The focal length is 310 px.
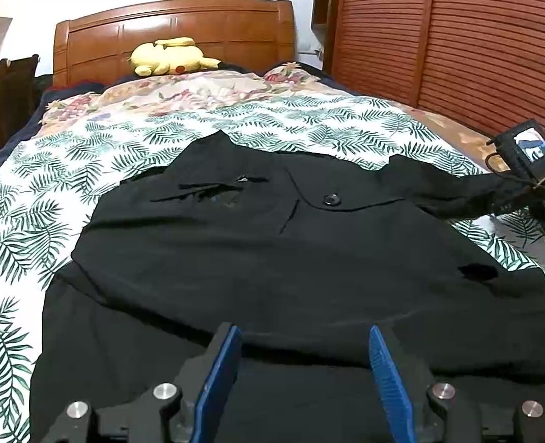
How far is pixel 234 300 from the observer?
25.7cm

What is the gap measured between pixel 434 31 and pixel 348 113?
21.65 inches

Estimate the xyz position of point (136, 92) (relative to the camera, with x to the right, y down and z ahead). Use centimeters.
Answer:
(-63.8, -60.4, 126.7)

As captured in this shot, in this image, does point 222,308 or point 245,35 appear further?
point 245,35

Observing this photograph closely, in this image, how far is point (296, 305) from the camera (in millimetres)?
261

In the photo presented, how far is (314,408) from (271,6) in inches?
82.12

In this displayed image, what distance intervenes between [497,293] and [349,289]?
0.145 metres

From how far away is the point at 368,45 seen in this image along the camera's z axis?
1.251 metres

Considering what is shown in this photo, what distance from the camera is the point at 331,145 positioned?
0.644 metres

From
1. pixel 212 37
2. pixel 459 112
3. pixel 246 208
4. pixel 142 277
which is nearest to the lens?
pixel 142 277

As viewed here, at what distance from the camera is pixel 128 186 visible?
44.0 cm

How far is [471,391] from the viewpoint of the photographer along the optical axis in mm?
165

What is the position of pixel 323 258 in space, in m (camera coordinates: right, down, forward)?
(0.053, 0.038, 0.321)

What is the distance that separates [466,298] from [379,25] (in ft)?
4.433

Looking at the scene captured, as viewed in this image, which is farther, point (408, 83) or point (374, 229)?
point (408, 83)

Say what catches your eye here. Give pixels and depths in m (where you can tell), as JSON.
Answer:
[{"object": "wardrobe", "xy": [488, 13], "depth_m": 0.630}, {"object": "black coat", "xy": [309, 269], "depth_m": 0.305}, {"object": "bed", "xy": [3, 228]}]

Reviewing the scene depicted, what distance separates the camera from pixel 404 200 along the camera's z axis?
0.396 metres

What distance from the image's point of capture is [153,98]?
1.235 meters
